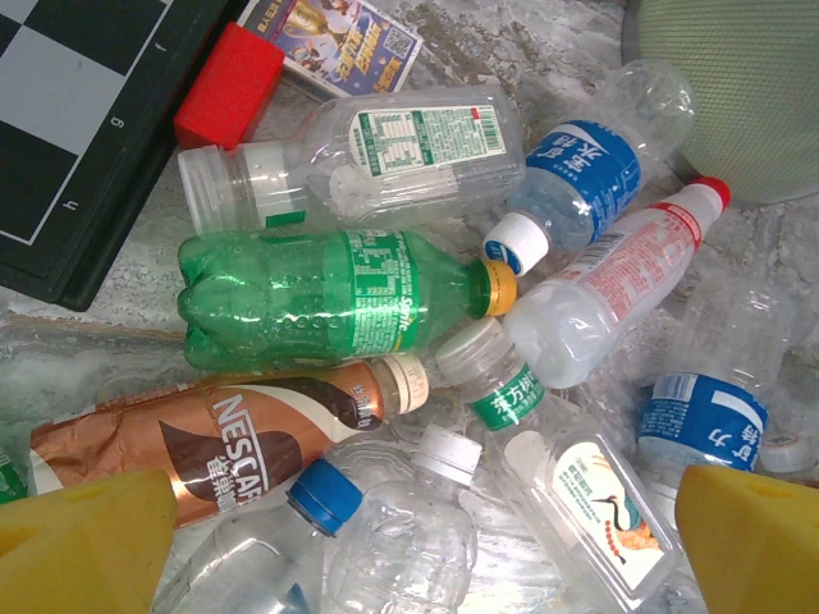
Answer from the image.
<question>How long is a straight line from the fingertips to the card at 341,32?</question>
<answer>around 26.0 cm</answer>
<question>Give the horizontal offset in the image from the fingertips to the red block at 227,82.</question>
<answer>9.3 cm left</answer>
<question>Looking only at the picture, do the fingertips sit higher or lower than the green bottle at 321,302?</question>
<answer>lower</answer>
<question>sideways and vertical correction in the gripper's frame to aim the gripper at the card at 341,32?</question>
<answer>4.5 cm left, 9.0 cm up</answer>
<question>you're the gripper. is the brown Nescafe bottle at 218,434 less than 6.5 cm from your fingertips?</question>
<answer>no</answer>
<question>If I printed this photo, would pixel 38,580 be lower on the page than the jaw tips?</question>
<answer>yes</answer>
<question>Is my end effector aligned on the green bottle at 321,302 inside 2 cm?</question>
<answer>no</answer>
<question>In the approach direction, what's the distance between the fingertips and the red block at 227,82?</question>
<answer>around 18.9 cm</answer>
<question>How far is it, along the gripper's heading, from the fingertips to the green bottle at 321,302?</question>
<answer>around 12.6 cm</answer>
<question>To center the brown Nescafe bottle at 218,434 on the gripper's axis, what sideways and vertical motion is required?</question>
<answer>8.0 cm left, 5.7 cm down</answer>
